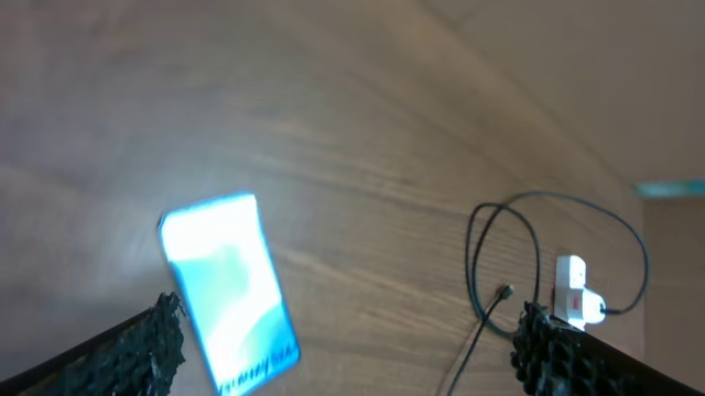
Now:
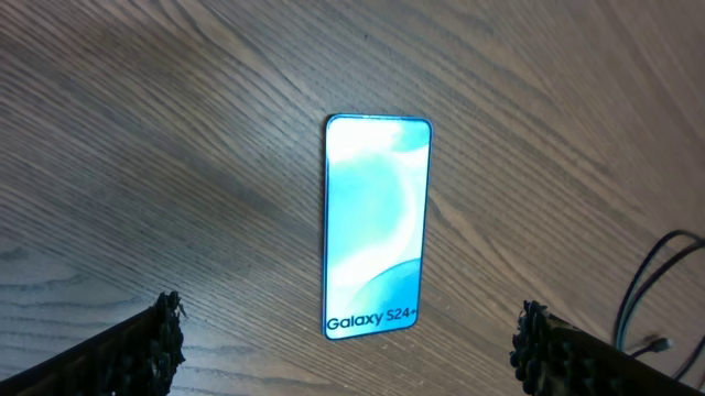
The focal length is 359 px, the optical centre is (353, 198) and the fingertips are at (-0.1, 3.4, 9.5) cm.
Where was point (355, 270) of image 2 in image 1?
[228, 334]
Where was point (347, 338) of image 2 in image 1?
[243, 395]
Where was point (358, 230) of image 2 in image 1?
[218, 301]
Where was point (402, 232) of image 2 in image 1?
[255, 288]
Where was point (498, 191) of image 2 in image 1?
[330, 226]
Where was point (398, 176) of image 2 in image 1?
[237, 244]
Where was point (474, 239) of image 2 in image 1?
[324, 270]
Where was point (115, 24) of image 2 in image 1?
out of view
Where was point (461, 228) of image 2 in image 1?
[309, 265]
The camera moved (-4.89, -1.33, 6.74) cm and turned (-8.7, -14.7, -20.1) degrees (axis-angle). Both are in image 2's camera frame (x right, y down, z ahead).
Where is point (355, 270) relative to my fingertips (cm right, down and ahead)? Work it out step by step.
In image 1: (228, 334)
Lens distortion: small
With the camera's turn undone = (228, 334) rotated by (8.7, 14.7, 20.1) degrees = (300, 239)
Parallax in x = 300 - 355 = -55 px
Pixels from centre = 300 - 353 = -53 px
Depth = (focal length · move right - pixels from centre · move ahead) / parallax = (359 · (-4.89) - (-53) · 6.74) / (-55) = (-1755.51 - (-357.22)) / (-55) = -1398.29 / (-55) = 25.4 cm
Right of the camera = (x - centre x) · depth / focal length = (355 - 353) · 25.4 / 359 = 0.1 cm
Down from the camera = (y - centre y) · depth / focal length = (270 - 198) · 25.4 / 359 = 5.1 cm
From the fingertips = (right, down, depth) - fingertips = (0.1, 5.1, 25.4) - (-0.1, 3.4, 9.5) = (0.2, 1.7, 15.9) cm
Is that point where the fingertips would close? no
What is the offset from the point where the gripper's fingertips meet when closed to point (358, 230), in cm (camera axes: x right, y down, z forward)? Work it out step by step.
In image 1: (218, 301)
Lens distortion: small
With the camera's turn undone = (218, 301) rotated by (8.7, 14.7, 20.1) degrees = (301, 208)
Parallax in x = 301 - 358 = -57 px
Pixels from centre = 301 - 353 = -52 px
Depth = (focal length · move right - pixels from centre · move ahead) / parallax = (359 · (-4.89) - (-52) · 6.74) / (-57) = (-1755.51 - (-350.48)) / (-57) = -1405.03 / (-57) = 24.6 cm
Right of the camera = (x - centre x) · depth / focal length = (358 - 353) · 24.6 / 359 = 0.3 cm
Down from the camera = (y - centre y) · depth / focal length = (230 - 198) · 24.6 / 359 = 2.2 cm
From the fingertips = (right, down, depth) - fingertips = (0.3, 2.2, 24.6) - (-0.1, 3.4, 9.5) = (0.4, -1.2, 15.1) cm
Is that point where the fingertips would close? no
